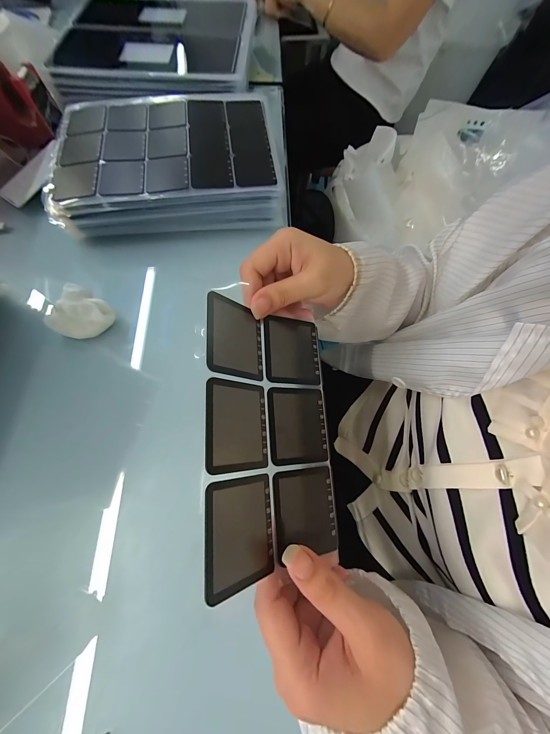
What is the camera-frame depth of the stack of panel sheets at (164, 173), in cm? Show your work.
Edge pixels: (43, 191), (284, 179)
Physical size parallel to the image plane ≈ 33.5 cm
Size in the image = sqrt((284 - 43)^2 + (191 - 179)^2) = 241 px
Focal length ≈ 270 px
Distance from the camera = focal length * physical size / size in the image = 270 * 33.5 / 241 = 37.5 cm
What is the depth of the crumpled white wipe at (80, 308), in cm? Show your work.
Edge pixels: (62, 289), (114, 322)
Physical size parallel to the image plane ≈ 6.5 cm
Size in the image = sqrt((114 - 62)^2 + (322 - 289)^2) = 62 px
Distance from the camera = focal length * physical size / size in the image = 270 * 6.5 / 62 = 28.3 cm
